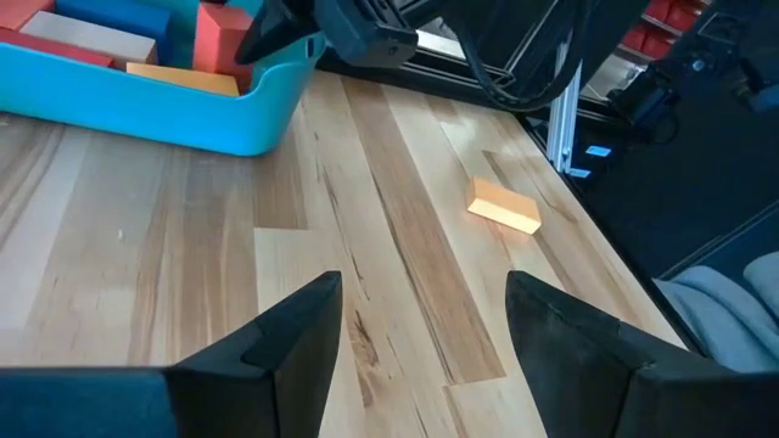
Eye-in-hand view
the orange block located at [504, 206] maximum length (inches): 2.5
